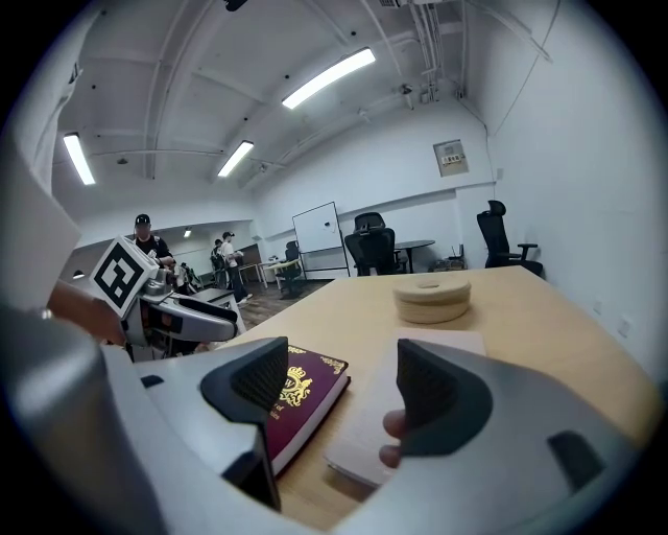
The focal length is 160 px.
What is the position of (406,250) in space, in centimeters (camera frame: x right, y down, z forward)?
(99.4, -21.0, 227.0)

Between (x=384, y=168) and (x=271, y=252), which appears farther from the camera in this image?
(x=271, y=252)

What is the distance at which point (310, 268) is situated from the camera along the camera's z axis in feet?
12.326

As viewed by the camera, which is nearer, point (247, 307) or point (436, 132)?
point (436, 132)

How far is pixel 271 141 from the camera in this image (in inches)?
100.85

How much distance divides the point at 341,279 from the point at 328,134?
3108 millimetres

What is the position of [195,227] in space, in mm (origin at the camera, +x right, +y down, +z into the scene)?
(-4181, -1065, 3531)

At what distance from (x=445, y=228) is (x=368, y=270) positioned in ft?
5.400

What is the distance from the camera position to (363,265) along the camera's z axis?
1610 millimetres

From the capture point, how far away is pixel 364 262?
5.201 feet

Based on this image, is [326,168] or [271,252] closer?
[326,168]

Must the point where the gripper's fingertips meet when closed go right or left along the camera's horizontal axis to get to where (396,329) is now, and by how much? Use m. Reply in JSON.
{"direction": "right", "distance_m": 0.145}

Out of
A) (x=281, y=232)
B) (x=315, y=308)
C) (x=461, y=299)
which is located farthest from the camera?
(x=281, y=232)

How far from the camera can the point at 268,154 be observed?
2.968m

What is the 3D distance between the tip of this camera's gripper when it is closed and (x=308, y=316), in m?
0.464

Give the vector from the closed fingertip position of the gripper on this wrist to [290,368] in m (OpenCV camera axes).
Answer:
(-0.080, 0.129, 0.133)

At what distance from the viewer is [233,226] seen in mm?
4434

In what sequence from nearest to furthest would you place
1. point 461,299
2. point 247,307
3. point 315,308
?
1. point 461,299
2. point 315,308
3. point 247,307

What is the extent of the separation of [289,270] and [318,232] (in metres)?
1.094

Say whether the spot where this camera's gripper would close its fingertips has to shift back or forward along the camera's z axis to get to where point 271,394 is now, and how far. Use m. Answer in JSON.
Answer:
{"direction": "back", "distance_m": 0.037}

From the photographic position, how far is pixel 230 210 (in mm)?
3677

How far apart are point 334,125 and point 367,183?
4.172 feet

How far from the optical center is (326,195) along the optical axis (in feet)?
10.062

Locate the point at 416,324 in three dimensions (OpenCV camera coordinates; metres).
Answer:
(0.194, 0.153, 0.364)

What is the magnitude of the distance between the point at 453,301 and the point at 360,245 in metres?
1.223

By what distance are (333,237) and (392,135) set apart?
7.005 feet

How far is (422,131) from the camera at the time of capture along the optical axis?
189.6cm
